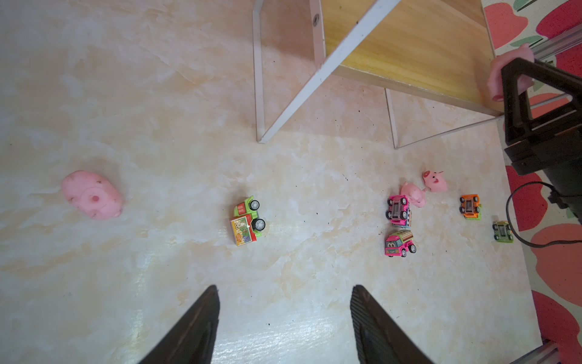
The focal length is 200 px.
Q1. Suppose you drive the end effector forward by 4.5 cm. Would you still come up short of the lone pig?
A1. yes

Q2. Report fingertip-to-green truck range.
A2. roughly 14.9 cm

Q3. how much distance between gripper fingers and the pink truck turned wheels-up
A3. roughly 32.3 cm

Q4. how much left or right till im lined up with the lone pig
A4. 17.8 cm left

